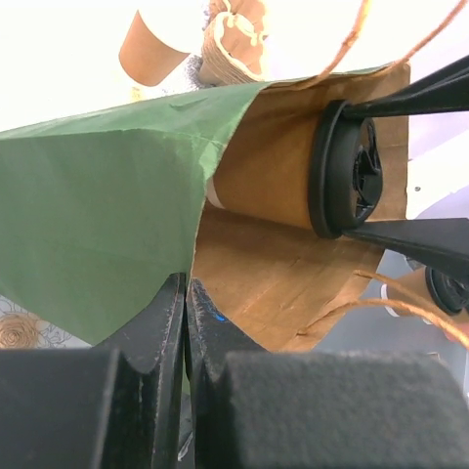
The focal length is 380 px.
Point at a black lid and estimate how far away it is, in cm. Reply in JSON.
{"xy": [451, 295], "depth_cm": 59.1}
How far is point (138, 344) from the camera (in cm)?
8.1
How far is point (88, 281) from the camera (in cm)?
18.6
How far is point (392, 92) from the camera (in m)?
0.221
